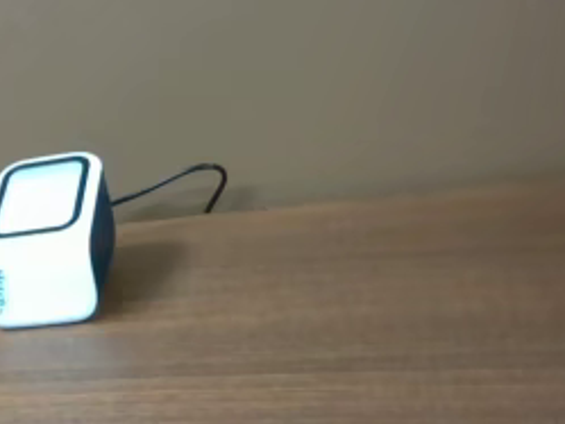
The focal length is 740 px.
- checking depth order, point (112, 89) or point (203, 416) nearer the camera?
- Going with point (203, 416).
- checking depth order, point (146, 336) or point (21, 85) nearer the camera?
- Going with point (146, 336).
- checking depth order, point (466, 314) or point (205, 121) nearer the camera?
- Going with point (466, 314).
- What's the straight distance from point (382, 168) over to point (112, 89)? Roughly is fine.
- About 239 millimetres apart.
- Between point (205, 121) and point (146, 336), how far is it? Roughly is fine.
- My estimate is 221 millimetres.
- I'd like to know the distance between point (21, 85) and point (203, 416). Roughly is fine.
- My estimate is 366 millimetres.
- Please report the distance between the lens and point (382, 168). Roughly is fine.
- Point (382, 168) sits about 644 millimetres away.
